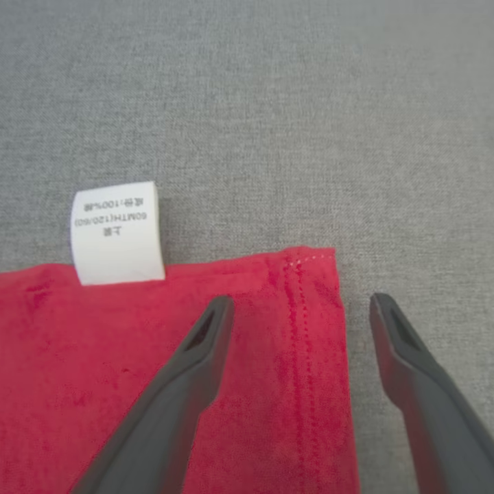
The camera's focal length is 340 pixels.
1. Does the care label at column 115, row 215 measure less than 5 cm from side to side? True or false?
true
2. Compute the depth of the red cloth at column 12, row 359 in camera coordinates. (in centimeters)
10.5 cm
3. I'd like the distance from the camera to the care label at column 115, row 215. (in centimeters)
10.5 cm
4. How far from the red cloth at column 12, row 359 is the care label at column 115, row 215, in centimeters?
5.7 cm
